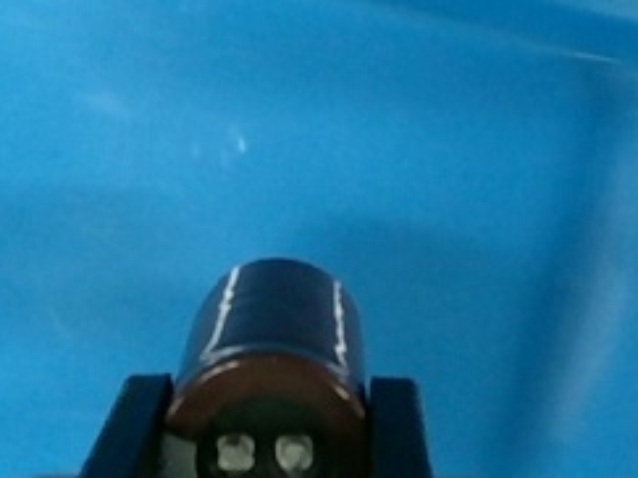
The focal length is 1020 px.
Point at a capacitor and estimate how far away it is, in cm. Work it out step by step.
Pixel: (263, 408)
Edge pixels: (171, 403), (366, 403)
Size in pixels = 366 − 171 = 195 px
Real size ≈ 2.7 cm
Distance from the camera = focal length × real size ÷ size in pixels = 1020 × 2.7 ÷ 195 = 14.1 cm
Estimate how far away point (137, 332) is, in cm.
22.4
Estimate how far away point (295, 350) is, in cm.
14.1
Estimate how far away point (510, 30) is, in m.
0.217
